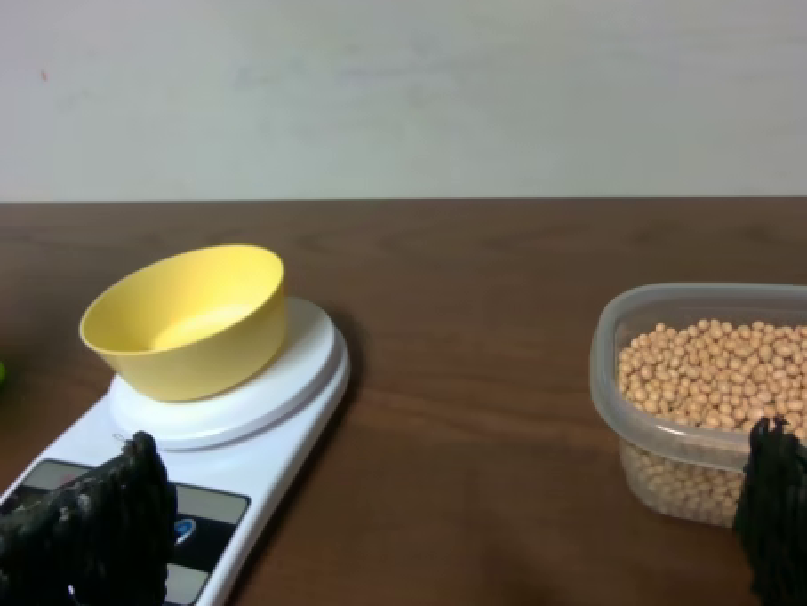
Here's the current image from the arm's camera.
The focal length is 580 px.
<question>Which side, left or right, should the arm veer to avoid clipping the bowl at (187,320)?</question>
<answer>right</answer>
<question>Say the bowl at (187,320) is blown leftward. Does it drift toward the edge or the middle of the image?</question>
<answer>the edge</answer>
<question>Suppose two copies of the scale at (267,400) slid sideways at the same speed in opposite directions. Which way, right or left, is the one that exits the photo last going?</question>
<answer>right</answer>
